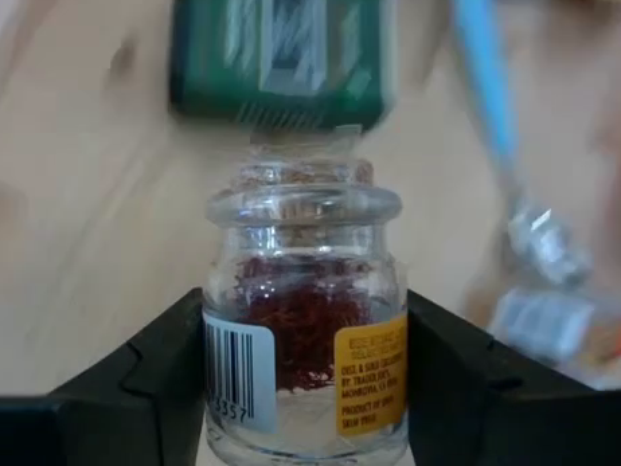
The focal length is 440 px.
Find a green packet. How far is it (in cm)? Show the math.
Position in the image: (281, 63)
Endpoints: (171, 57), (390, 57)
Size in the image = 390 - 171 = 219 px
True size ≈ 8.1 cm
Distance from the camera = focal length × true size / size in the image = 440 × 8.1 / 219 = 16.3 cm
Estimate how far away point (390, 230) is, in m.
0.19
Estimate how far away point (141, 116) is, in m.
0.18
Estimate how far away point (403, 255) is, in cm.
18.7
